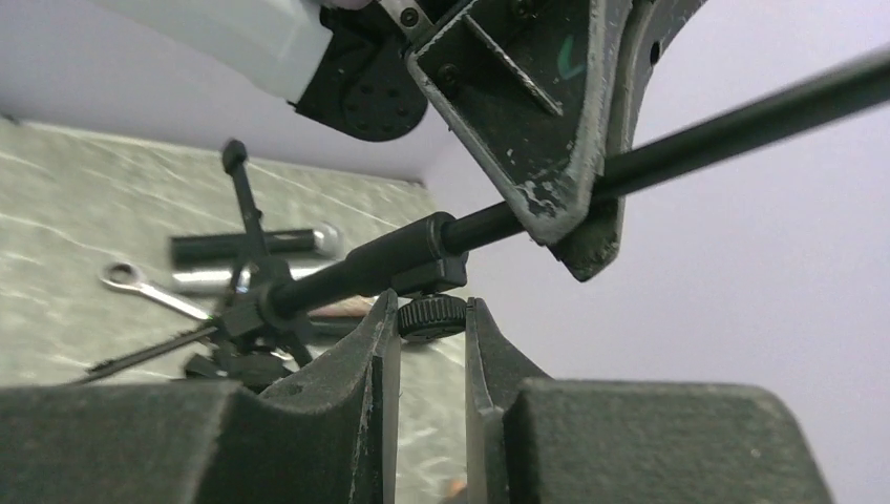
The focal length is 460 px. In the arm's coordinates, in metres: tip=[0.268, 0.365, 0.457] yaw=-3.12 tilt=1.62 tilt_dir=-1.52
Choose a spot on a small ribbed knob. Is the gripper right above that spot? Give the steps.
Small ribbed knob: pixel (432, 318)
Where the gripper would land: (435, 307)
Offset right in the picture ≈ -0.010 m
Offset up in the picture ≈ -0.020 m
Picture right, in the arm's axes = (cos(yaw), sin(yaw)) = (cos(-3.12), sin(-3.12)) = (-1.000, -0.022)
Picture up, in the arm's axes = (-sin(yaw), cos(yaw)) = (0.022, -1.000)
Move = offset right × picture right + offset up × picture up = -0.010 × (-1.000, -0.022) + (-0.020) × (0.022, -1.000) = (0.010, 0.020) m
Target = tip + move = (0.268, 0.365) + (0.010, 0.020) = (0.278, 0.385) m
Distance to move = √(0.010² + 0.020²) = 0.022 m
Lined up (within 0.02 m)? 0.022 ≥ 0.02, so no
